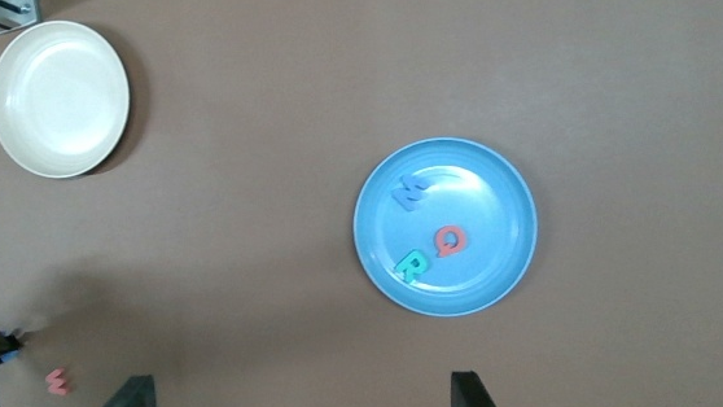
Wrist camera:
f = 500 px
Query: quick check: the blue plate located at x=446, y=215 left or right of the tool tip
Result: The blue plate located at x=446, y=215? right.
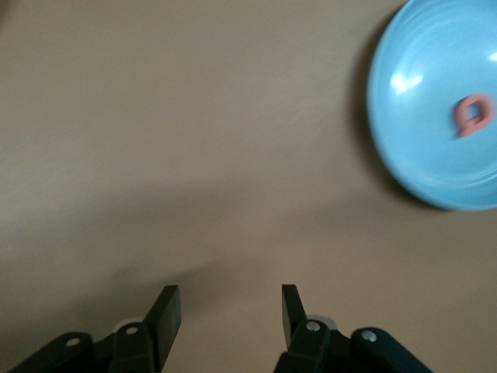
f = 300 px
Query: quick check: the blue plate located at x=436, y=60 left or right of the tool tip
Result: The blue plate located at x=436, y=60? right.
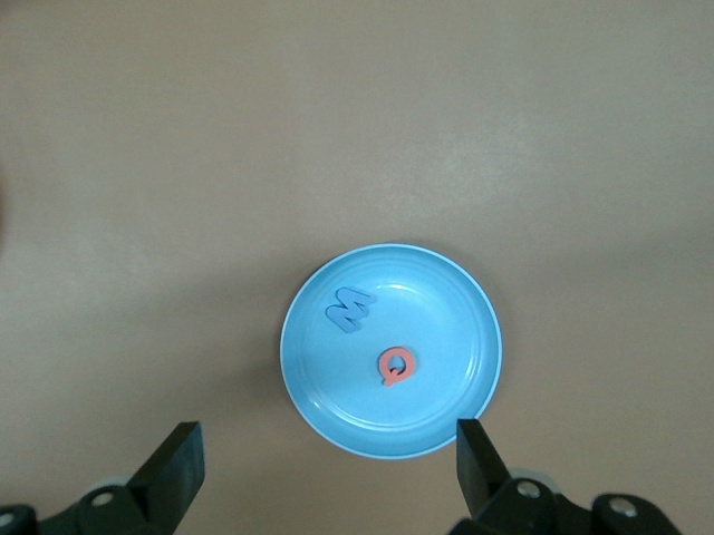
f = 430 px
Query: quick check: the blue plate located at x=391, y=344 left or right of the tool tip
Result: The blue plate located at x=391, y=344? right.
